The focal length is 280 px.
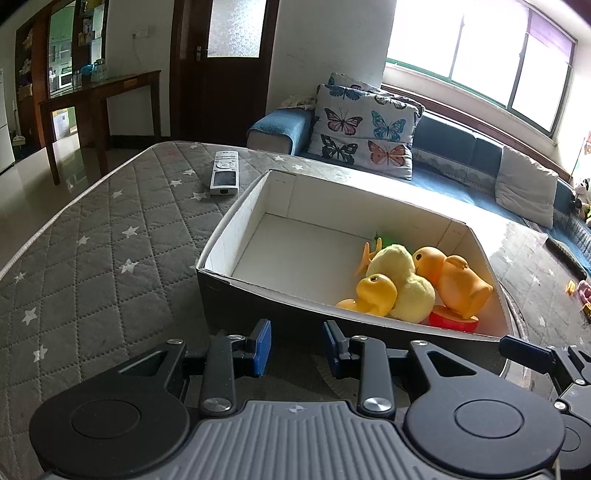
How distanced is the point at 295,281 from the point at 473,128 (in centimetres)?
232.2

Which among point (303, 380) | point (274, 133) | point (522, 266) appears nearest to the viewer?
point (303, 380)

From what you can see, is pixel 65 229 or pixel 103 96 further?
pixel 103 96

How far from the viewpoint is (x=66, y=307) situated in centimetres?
21.5

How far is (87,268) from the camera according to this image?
25.9 cm

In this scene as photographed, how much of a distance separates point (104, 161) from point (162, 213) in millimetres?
1688

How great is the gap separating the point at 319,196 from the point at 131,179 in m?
0.349

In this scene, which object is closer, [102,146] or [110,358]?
[110,358]

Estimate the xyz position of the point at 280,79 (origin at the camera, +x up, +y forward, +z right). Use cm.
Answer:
(128.9, 165.9, -12.4)

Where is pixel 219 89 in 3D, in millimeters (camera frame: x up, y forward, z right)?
(1419, 1905, -649)

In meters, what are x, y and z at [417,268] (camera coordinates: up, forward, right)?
(-0.009, 0.259, 0.121)

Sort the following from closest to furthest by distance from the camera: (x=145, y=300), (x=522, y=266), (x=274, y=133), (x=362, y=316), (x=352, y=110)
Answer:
(x=362, y=316)
(x=145, y=300)
(x=522, y=266)
(x=274, y=133)
(x=352, y=110)

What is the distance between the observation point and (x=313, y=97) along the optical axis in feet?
5.274

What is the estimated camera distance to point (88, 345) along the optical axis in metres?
0.194

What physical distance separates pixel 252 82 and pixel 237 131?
1.453 feet

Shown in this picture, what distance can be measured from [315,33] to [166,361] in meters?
2.051

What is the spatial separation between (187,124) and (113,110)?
848mm

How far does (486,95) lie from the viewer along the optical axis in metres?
1.819

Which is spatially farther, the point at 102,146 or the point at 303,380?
the point at 102,146

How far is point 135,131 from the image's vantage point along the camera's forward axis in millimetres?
2059

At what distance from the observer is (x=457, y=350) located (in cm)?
18.8

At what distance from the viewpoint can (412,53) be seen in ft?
5.942

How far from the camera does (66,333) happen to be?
0.637 ft
